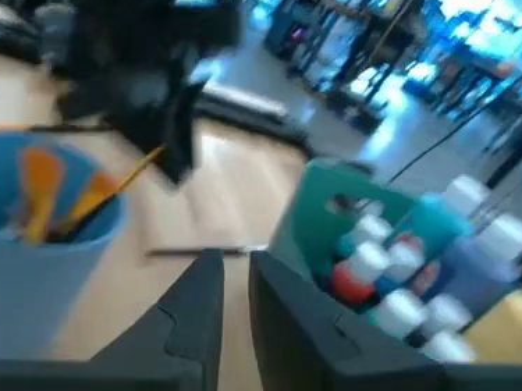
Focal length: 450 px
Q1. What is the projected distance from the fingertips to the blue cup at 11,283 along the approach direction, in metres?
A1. 0.072m

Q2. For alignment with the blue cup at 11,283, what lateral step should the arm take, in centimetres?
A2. Left by 9.1cm

